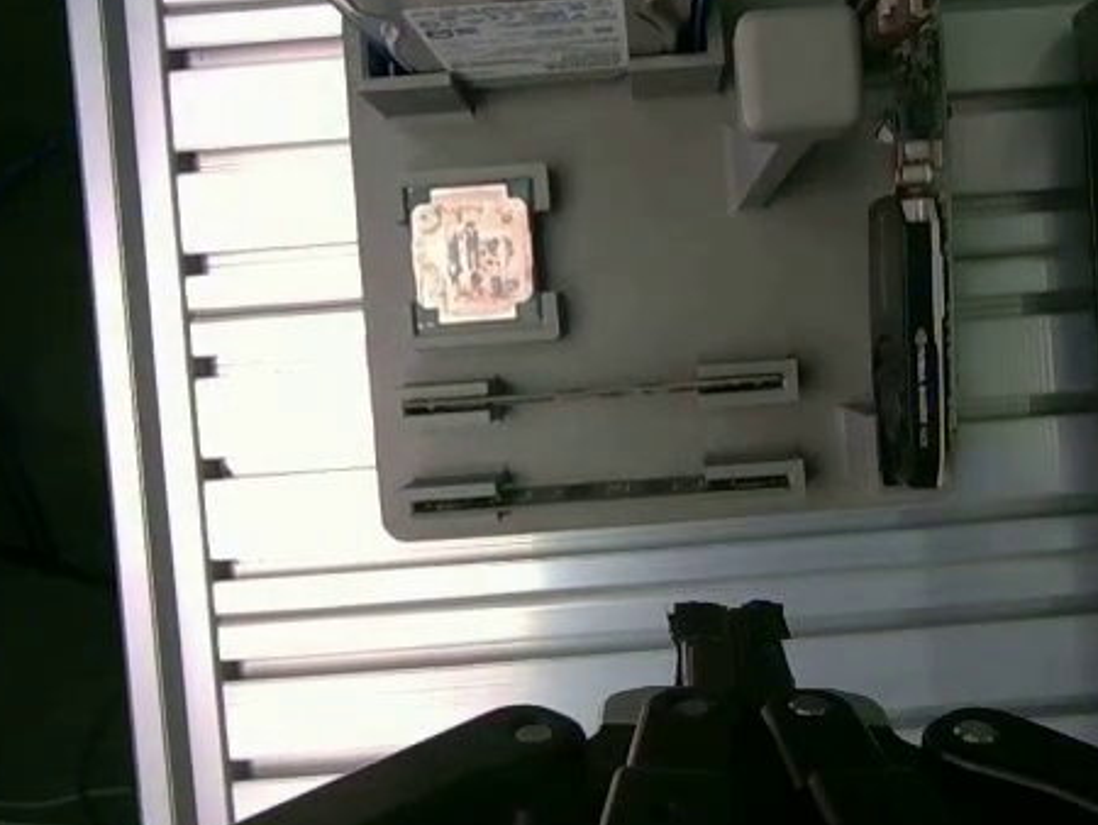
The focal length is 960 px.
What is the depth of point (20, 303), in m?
1.15
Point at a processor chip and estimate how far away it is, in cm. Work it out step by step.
Pixel: (469, 235)
Edges: (467, 185), (478, 322)
Size in the image = sqrt((478 - 467)^2 + (322 - 185)^2) = 137 px
Actual size ≈ 4.9 cm
Depth = focal length * actual size / size in the image = 960 * 4.9 / 137 = 34.3 cm
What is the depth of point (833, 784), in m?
0.09
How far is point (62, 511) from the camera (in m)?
1.16
